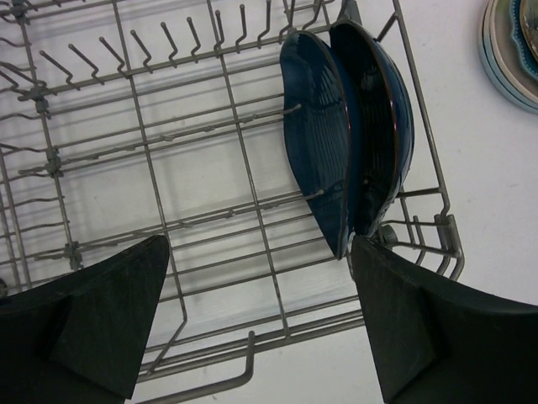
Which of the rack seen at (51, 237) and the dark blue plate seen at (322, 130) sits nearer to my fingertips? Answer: closer: the dark blue plate
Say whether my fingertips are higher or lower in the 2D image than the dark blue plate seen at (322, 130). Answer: lower
